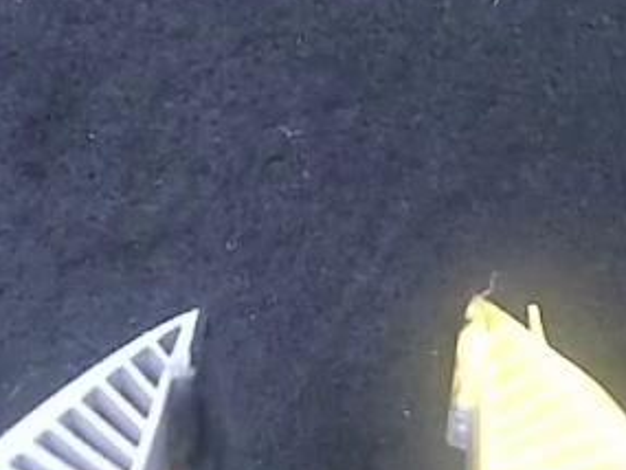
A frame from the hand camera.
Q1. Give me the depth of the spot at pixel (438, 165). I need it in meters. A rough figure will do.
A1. The spot at pixel (438, 165) appears at a camera distance of 0.20 metres.

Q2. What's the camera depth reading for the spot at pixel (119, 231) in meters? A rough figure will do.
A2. The distance between the lens and the spot at pixel (119, 231) is 0.18 metres.

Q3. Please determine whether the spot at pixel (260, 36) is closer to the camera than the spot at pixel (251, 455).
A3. nope

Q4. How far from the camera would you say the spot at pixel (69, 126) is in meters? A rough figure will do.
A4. Looking through the camera, the spot at pixel (69, 126) is about 0.18 metres away.

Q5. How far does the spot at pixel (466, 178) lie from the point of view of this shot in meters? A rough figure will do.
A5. Relative to the camera, the spot at pixel (466, 178) sits at a depth of 0.20 metres.

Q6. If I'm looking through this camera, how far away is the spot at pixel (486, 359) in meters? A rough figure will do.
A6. In camera coordinates, the spot at pixel (486, 359) has a depth of 0.12 metres.

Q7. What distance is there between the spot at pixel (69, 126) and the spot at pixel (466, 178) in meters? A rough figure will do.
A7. The segment joining the spot at pixel (69, 126) and the spot at pixel (466, 178) has a length of 0.08 metres.

